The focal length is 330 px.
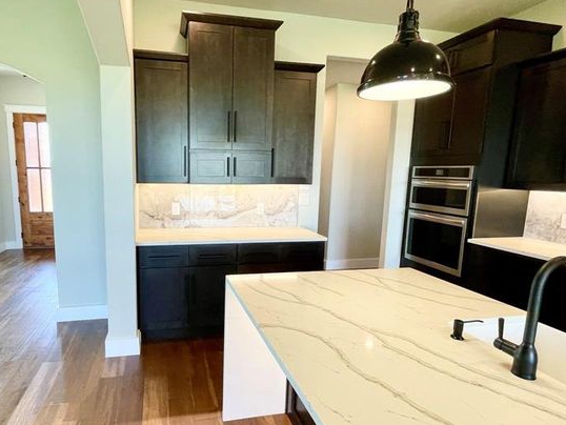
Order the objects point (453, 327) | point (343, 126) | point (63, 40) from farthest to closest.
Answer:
1. point (343, 126)
2. point (63, 40)
3. point (453, 327)

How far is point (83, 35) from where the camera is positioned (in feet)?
9.17

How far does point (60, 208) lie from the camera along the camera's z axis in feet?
9.45

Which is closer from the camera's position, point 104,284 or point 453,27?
point 104,284

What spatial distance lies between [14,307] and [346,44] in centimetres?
442

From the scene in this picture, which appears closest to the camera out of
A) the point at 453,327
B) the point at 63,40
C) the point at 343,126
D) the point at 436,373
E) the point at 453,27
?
the point at 436,373

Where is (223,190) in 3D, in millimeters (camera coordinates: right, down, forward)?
(-631, -210, 3324)

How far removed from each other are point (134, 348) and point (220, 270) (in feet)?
3.09

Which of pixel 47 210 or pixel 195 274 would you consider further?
pixel 47 210

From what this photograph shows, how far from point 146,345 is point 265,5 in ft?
10.7

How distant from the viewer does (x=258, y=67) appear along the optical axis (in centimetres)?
294

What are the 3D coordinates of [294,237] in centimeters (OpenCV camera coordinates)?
(7, 23, 312)

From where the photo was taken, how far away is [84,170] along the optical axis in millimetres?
2929

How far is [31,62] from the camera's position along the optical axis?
263cm

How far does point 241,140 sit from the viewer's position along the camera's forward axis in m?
2.99

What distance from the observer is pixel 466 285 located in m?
3.18

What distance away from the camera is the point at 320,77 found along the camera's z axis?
347 cm

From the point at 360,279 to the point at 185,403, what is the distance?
53.6 inches

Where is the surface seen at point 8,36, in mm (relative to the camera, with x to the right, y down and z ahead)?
(-2345, -1502, 2558)

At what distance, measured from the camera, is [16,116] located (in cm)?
512

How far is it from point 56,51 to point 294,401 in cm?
336

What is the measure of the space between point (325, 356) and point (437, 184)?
2.88 m
